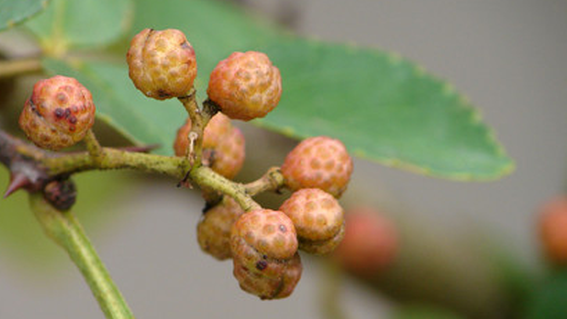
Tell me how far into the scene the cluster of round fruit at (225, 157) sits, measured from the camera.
Roughly 98mm.
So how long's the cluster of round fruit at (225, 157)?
Roughly 26mm.
